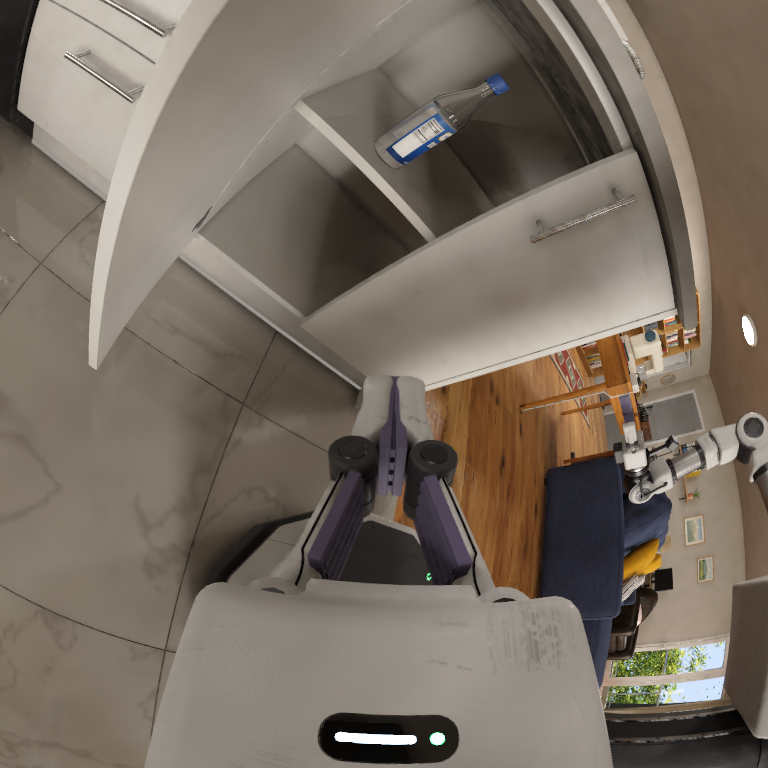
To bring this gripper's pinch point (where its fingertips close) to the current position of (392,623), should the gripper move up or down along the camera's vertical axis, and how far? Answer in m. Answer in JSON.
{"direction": "down", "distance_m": 0.024}

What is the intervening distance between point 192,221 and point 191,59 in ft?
1.39

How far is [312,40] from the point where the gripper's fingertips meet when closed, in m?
0.30

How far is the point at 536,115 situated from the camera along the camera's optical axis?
665mm

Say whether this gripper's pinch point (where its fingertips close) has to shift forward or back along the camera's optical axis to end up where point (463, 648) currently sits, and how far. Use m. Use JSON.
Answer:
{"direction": "back", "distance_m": 0.095}

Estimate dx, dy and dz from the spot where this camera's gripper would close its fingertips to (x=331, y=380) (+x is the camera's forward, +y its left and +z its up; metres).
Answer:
(0.856, 0.156, 0.024)

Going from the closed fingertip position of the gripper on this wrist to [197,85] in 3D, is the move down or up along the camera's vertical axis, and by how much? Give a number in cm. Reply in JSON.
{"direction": "up", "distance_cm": 17.3}

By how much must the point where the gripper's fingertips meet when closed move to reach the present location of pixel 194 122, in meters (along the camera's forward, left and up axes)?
(0.019, 0.128, 0.186)

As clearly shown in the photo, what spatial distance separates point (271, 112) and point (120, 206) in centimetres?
25.3

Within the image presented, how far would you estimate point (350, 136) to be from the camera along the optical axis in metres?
0.43

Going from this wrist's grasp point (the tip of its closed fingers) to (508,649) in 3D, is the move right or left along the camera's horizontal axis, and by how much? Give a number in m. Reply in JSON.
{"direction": "right", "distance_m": 0.016}

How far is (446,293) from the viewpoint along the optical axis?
23.47 inches

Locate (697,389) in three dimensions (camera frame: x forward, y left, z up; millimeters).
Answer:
(4654, -6029, -106)

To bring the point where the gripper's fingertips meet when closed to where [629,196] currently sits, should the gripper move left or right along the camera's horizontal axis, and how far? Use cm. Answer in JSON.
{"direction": "right", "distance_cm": 31.7}

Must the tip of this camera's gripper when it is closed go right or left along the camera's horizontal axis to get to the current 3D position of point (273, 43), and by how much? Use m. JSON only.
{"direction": "left", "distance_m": 0.074}

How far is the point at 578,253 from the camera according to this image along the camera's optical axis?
45.6 centimetres

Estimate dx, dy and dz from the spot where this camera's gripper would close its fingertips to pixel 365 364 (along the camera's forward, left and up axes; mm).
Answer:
(698, 49, 61)

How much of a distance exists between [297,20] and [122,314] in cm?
43.3

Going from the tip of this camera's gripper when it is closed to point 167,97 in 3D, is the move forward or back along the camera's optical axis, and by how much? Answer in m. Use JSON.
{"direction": "back", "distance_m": 0.035}

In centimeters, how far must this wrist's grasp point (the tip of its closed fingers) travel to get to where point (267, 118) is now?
40.7
